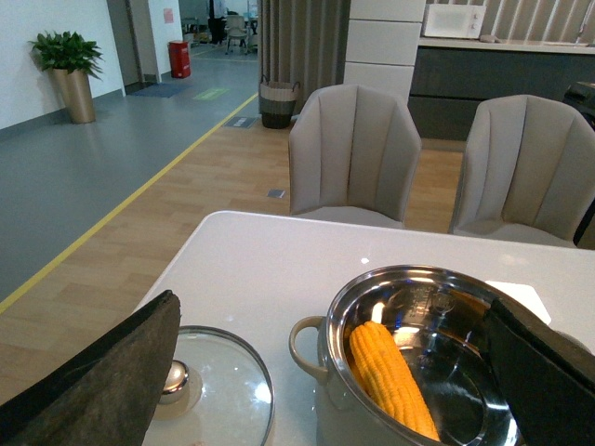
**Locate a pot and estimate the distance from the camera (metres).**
(x=358, y=409), 0.32 metres

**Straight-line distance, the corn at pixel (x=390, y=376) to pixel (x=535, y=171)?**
1.31 metres

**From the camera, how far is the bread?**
I can't tell, because I don't see any bread.

